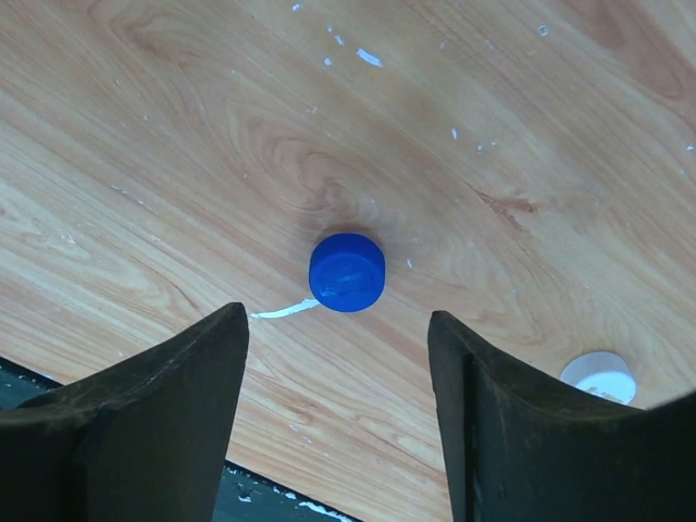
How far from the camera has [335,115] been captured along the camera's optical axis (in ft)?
0.519

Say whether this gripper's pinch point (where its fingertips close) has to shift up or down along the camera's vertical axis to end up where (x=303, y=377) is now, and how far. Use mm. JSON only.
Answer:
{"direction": "down", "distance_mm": 39}

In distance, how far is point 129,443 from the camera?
7.4 centimetres

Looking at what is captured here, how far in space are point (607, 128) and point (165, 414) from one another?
159mm

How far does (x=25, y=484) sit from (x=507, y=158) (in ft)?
0.515

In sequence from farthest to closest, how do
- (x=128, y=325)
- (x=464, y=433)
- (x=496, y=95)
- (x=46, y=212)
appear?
1. (x=128, y=325)
2. (x=46, y=212)
3. (x=496, y=95)
4. (x=464, y=433)

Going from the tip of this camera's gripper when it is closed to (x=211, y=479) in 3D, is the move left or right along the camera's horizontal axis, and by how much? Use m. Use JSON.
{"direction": "left", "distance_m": 0.029}

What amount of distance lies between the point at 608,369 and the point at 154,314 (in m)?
0.201

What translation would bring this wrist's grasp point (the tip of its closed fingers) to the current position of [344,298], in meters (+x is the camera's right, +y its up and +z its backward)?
(0.003, 0.003, -0.031)

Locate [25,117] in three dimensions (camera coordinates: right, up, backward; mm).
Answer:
(-112, 50, -162)

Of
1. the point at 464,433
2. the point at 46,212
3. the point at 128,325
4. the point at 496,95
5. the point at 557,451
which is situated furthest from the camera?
the point at 128,325

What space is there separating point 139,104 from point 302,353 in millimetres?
122

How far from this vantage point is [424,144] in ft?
0.531

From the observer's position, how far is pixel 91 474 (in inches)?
2.50

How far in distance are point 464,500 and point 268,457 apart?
0.188 m

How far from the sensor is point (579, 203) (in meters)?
0.172

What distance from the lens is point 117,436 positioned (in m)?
0.070

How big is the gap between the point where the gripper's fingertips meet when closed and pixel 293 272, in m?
0.048

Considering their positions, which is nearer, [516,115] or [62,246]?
[516,115]

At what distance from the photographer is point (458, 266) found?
0.188 meters

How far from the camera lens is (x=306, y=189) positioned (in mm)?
173

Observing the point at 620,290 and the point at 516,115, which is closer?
the point at 516,115

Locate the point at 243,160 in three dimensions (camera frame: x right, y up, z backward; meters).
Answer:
(-0.037, 0.036, -0.168)

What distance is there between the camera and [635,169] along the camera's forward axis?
0.164 metres

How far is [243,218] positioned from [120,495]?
4.74 inches

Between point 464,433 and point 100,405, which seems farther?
point 464,433

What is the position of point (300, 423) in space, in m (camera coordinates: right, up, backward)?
(-0.024, -0.084, -0.242)
